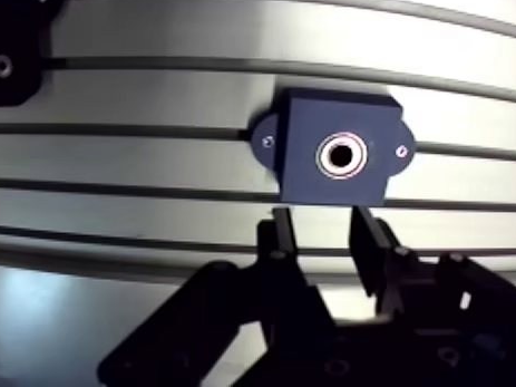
Could you tell me the width of the blue housing? (in mm)
Answer:
Roughly 79mm.
how far apart the blue housing near (305, 124) and the slotted desk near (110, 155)
(in mm)
Answer:
144mm
